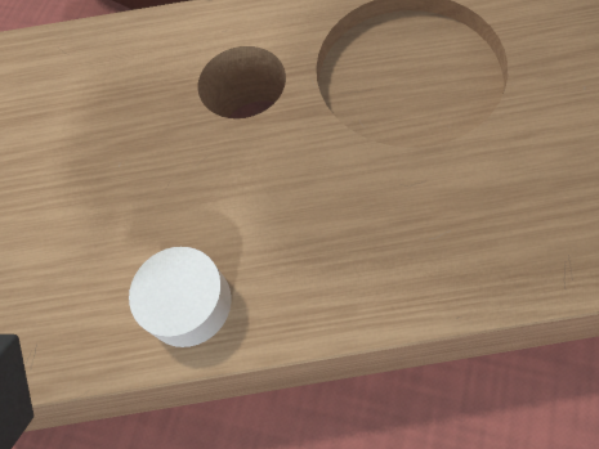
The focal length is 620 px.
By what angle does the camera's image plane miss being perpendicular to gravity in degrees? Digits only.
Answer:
24
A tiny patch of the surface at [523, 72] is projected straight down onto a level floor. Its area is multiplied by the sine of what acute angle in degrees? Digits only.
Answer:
90
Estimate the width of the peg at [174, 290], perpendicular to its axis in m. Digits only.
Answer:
0.02
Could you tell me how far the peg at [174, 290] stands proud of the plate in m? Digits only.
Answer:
0.01
